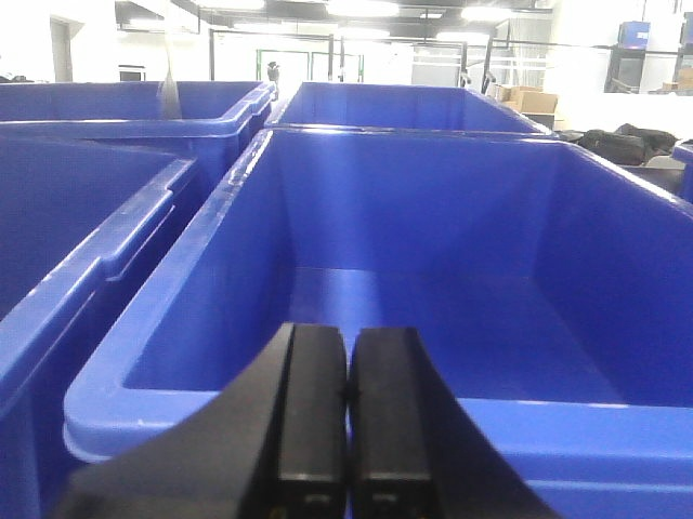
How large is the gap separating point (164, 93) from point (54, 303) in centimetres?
58.7

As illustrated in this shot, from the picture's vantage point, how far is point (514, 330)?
53.3cm

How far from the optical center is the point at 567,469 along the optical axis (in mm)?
158

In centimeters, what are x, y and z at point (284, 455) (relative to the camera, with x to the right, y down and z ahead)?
(-0.7, 3.3, 7.9)

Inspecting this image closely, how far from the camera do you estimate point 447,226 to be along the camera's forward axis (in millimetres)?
625

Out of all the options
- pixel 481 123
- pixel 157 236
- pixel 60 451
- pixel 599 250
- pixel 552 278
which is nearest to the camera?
pixel 60 451

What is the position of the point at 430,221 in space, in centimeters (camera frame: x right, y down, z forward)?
(11.4, -1.7, 62.4)

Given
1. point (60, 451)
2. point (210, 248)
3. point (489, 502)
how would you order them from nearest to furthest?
point (489, 502), point (60, 451), point (210, 248)

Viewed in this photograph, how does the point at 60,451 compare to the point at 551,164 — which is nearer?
the point at 60,451

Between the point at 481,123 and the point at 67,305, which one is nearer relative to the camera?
the point at 67,305

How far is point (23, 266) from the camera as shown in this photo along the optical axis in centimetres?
51.7

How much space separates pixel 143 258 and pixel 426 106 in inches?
31.10

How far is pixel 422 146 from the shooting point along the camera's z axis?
596mm

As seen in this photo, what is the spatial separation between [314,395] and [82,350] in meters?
0.202

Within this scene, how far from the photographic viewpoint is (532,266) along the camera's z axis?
63.0 centimetres

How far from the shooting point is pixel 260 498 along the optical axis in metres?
0.067

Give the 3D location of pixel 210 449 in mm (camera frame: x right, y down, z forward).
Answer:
(-16, 28, 71)

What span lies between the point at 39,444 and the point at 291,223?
42.9 cm

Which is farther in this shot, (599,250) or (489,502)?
(599,250)

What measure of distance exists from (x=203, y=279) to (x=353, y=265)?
14.87 inches

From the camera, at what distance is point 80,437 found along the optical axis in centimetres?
16.4

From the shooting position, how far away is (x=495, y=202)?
0.613 m

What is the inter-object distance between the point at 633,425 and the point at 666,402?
0.897 feet
